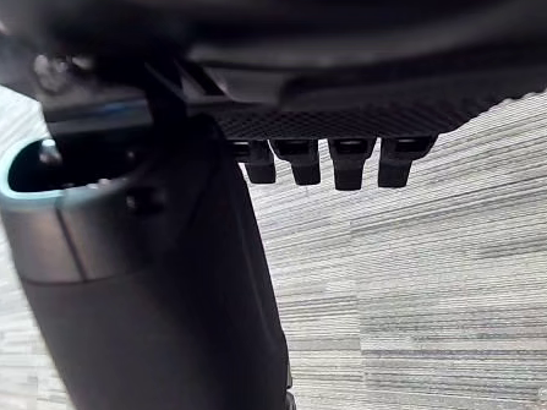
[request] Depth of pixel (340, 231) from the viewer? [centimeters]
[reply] roughly 69.3 cm
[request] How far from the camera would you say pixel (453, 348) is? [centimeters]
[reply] roughly 52.6 cm
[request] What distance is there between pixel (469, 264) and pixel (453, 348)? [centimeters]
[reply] roughly 13.0 cm
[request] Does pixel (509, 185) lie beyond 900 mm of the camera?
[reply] no
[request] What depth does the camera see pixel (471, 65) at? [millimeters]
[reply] roughly 53 mm
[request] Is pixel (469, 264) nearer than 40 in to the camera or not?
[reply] yes
